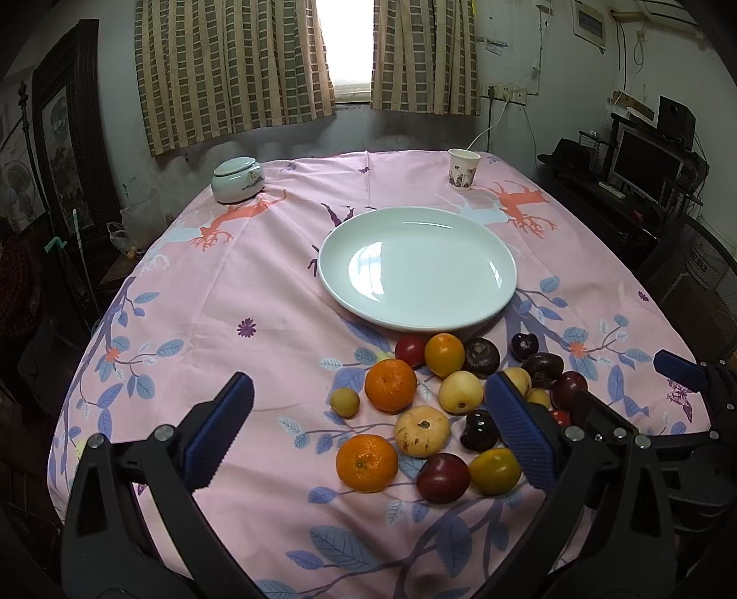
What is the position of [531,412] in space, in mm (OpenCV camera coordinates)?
(54, 40, 77)

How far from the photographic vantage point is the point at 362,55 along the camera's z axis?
923 mm

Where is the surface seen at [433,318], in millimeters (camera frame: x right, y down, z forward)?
(72, 29, 309)

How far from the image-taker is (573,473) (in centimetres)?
4.6

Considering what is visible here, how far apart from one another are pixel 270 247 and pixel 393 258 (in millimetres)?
200

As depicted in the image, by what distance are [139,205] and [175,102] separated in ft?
1.583

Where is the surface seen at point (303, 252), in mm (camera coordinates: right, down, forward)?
(-97, -60, 412)

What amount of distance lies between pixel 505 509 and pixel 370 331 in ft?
0.720

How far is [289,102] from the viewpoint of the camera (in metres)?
0.928

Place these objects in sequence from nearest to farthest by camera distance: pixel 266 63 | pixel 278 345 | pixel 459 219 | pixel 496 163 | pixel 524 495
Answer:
pixel 524 495, pixel 278 345, pixel 459 219, pixel 496 163, pixel 266 63

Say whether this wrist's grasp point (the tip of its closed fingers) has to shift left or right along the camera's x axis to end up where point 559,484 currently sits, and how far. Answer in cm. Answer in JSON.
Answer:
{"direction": "right", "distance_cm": 4.6}

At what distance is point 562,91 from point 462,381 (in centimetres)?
162.1

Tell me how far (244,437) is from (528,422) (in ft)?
0.766

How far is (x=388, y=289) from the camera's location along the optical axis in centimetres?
34.7

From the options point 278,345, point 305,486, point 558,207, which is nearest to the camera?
point 305,486

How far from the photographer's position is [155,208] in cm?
90.2

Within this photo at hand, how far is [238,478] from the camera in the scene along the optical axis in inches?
7.08

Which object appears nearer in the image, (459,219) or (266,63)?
(459,219)

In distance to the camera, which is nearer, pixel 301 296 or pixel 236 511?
pixel 236 511

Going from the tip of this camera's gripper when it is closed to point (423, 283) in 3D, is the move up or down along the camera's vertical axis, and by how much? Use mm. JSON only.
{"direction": "up", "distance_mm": 47}

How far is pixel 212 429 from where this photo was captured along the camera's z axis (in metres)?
0.072

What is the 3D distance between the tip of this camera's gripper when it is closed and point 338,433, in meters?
0.125

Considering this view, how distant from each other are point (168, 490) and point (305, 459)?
0.187 m

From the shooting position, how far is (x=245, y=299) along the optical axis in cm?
34.8

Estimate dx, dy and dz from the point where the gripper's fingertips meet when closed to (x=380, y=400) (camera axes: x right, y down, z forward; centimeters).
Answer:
(1.0, 5.5, 9.4)

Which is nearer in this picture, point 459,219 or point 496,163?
point 459,219

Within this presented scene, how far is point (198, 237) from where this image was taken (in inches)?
18.92
